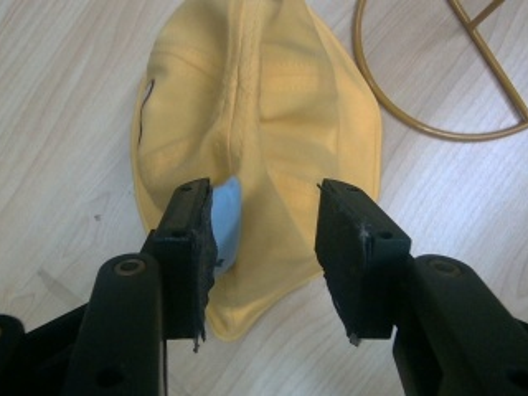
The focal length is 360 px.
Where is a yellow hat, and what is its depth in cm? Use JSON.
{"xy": [299, 114], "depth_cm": 18.9}
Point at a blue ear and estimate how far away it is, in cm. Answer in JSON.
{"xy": [226, 210], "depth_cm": 12.2}
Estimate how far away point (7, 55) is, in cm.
29.2
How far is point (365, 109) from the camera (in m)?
0.246
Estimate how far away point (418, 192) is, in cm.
25.1
